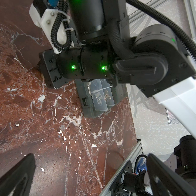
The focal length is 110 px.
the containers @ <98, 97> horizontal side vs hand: right
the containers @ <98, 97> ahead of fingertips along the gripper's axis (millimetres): 299
